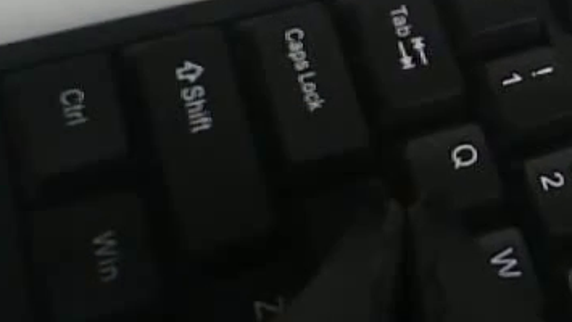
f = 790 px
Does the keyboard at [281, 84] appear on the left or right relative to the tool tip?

left

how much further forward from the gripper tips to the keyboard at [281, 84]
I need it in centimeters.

2.5

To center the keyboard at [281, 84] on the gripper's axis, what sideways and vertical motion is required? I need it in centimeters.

left by 2.0 and up by 2.5

